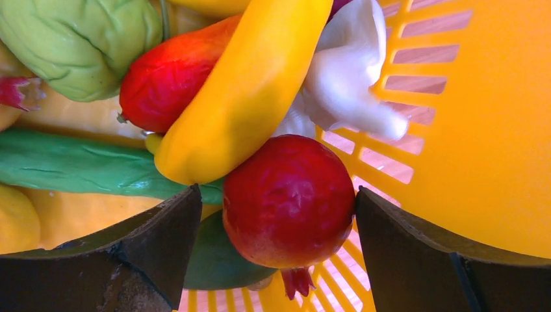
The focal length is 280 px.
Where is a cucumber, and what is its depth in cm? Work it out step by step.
Pixel: (49, 162)
Opposite edges: (88, 192), (96, 141)
Size in the image = sqrt((96 - 88)^2 + (192 - 141)^2) = 52 px
Actual size: about 3.2 cm
Depth = focal length * actual size / size in the image = 280 * 3.2 / 52 = 17.2 cm
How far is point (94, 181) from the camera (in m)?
0.17
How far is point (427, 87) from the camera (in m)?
0.14
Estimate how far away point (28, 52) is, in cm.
12.2
